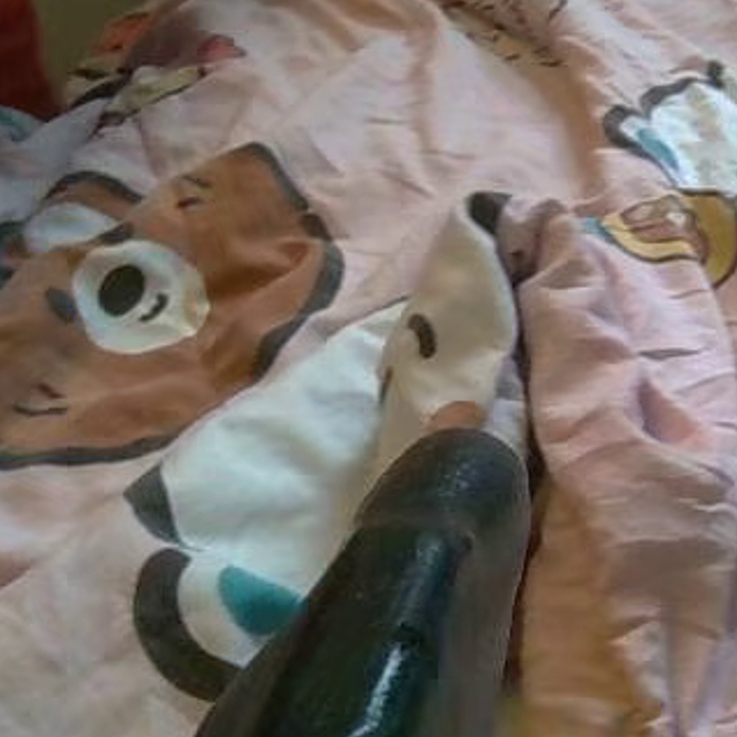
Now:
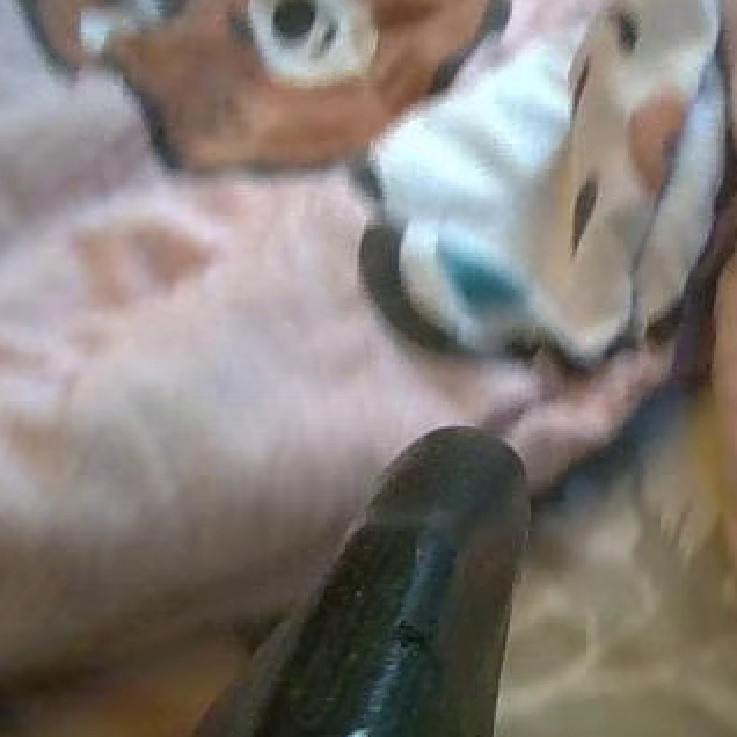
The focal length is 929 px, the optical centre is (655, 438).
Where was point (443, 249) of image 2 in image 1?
[229, 577]
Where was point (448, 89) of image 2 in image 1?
[269, 366]
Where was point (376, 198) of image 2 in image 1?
[165, 514]
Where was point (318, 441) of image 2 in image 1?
out of view
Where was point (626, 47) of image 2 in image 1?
[427, 352]
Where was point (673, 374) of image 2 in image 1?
hidden
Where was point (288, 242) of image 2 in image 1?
[56, 588]
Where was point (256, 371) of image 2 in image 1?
out of view
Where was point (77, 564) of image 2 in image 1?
out of view
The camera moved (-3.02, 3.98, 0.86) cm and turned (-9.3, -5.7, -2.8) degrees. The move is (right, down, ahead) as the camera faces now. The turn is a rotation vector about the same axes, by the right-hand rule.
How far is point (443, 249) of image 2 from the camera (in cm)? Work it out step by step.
In image 1: (229, 577)
Lens distortion: small
With the camera's turn undone = (229, 577) rotated by (9.3, 5.7, 2.8) degrees = (337, 405)
Parallax in y = 405 - 249 = 156 px
Pixels from centre = 405 - 438 = -33 px
Depth = (focal length * move down - pixels from centre * move ahead) / parallax = (929 * 3.98 - (-33) * 0.86) / 156 = (3697.42 - (-28.38)) / 156 = 3725.8 / 156 = 23.9 cm
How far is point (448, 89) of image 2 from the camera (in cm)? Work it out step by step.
In image 1: (269, 366)
Lens distortion: small
With the camera's turn undone = (269, 366) rotated by (9.3, 5.7, 2.8) degrees = (372, 200)
Parallax in y = 200 - 89 = 111 px
Pixels from centre = 200 - 438 = -238 px
Depth = (focal length * move down - pixels from centre * move ahead) / parallax = (929 * 3.98 - (-238) * 0.86) / 111 = (3697.42 - (-204.68)) / 111 = 3902.1 / 111 = 35.2 cm
